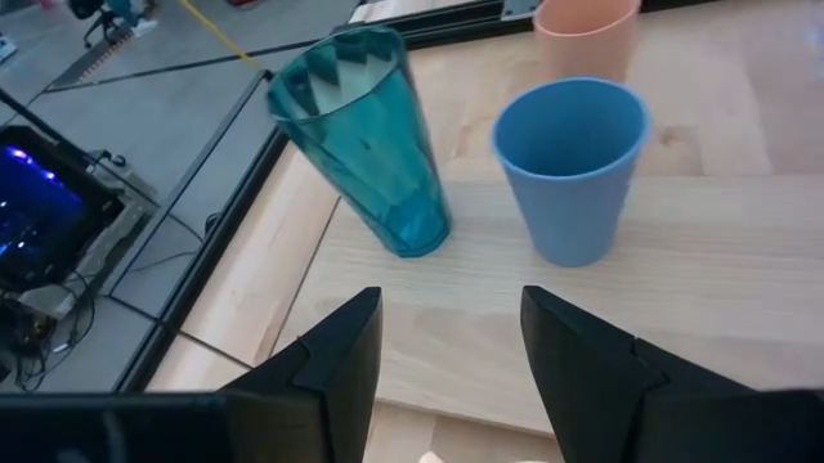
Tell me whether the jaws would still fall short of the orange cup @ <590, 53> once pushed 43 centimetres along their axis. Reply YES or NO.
NO.
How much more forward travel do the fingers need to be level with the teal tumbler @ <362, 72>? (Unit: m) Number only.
0.204
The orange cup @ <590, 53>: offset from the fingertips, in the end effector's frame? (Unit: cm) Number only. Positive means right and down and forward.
[12.3, -7.9, 25.1]
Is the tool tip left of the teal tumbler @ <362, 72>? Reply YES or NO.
NO.
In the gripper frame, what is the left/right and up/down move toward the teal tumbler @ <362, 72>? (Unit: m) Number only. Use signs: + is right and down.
[-0.047, -0.063]
